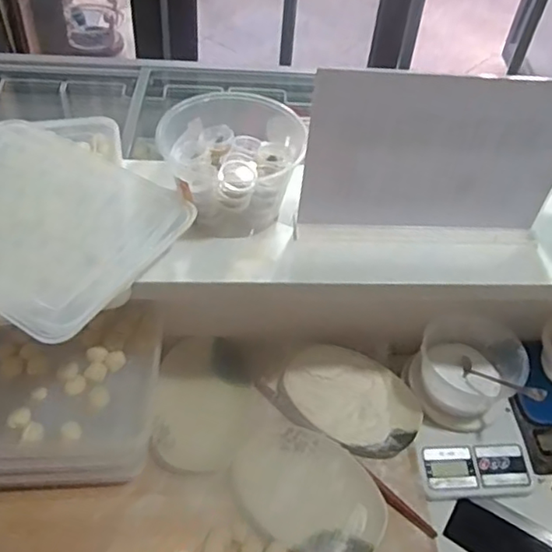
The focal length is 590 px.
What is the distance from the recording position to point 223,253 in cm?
69.4

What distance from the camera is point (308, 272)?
27.31 inches

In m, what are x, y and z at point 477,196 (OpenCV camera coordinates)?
(0.233, -0.094, 0.674)

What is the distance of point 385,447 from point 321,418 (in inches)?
3.66

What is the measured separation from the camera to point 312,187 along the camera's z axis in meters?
0.672

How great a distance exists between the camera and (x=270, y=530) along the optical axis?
73.8cm

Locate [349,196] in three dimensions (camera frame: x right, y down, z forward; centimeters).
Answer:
(8.6, -9.6, 68.9)

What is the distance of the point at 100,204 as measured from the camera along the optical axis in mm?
678

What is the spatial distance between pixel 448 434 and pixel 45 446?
51.9 centimetres

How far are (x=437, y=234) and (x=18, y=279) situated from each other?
466mm

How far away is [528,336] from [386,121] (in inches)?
17.48

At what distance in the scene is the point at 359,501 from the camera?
0.757m

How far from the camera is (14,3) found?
2014 millimetres

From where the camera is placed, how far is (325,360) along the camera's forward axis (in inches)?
34.37

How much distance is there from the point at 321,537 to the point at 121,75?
113.2 centimetres

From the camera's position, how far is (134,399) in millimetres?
735

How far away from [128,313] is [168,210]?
219mm

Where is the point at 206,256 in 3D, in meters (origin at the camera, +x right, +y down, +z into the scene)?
(-0.079, -0.025, 0.687)
